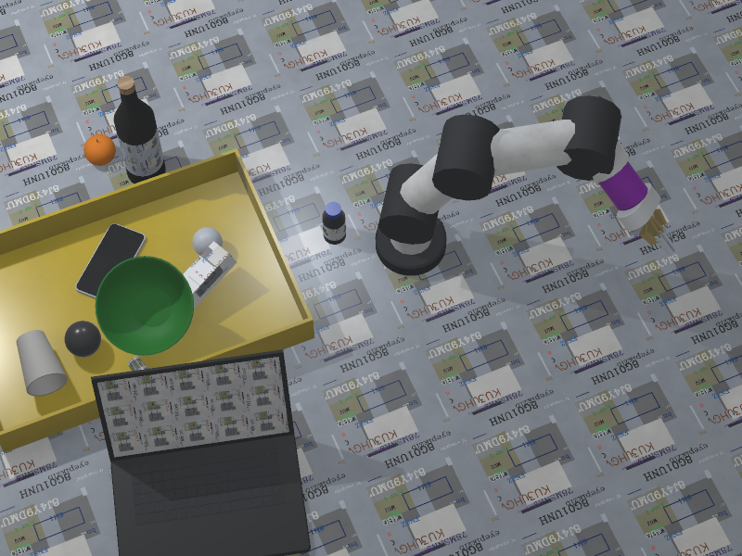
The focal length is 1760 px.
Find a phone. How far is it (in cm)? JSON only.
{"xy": [108, 256], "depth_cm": 334.0}
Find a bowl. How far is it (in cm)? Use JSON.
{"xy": [144, 306], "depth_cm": 322.6}
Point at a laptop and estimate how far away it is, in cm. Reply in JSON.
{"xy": [204, 459], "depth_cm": 314.0}
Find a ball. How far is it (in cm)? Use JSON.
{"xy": [83, 338], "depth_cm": 319.7}
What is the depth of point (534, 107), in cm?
350.2
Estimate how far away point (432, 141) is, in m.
3.467
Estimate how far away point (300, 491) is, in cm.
310.9
